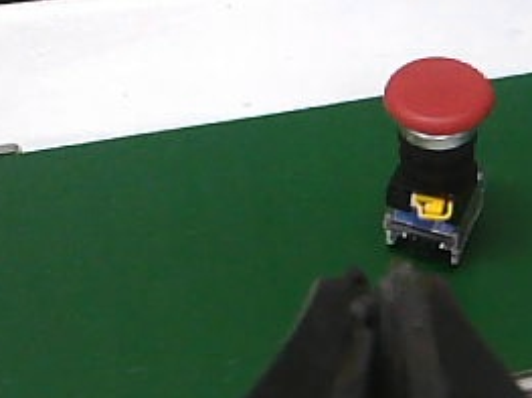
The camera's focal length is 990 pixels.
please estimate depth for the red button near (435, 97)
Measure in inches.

around 13.3 in

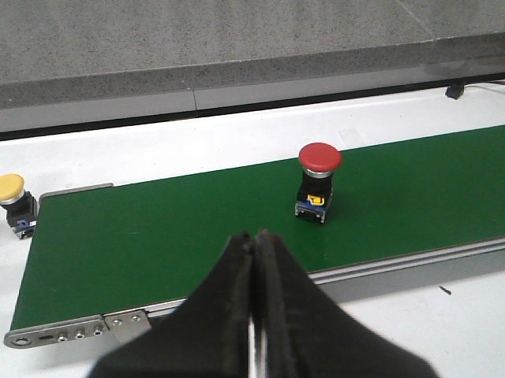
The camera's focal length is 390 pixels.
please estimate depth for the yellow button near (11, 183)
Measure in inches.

around 16.9 in

